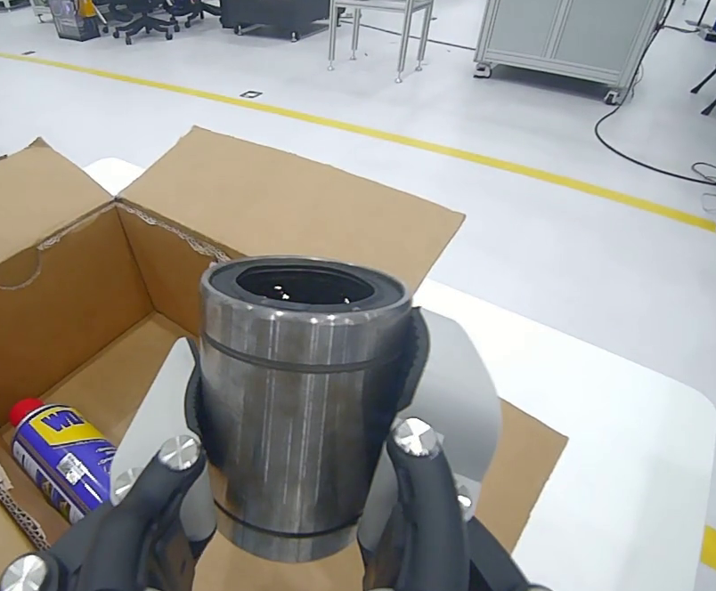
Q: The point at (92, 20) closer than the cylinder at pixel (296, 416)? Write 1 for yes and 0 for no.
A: 0
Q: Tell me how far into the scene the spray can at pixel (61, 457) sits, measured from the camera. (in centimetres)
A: 28.8 centimetres
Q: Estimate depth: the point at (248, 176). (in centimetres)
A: 39.7 centimetres
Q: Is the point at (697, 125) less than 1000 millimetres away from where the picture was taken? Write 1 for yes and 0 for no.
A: 0
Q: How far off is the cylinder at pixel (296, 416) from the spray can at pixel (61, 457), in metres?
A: 0.315 metres
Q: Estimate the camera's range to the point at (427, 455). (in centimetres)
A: 8.0 centimetres
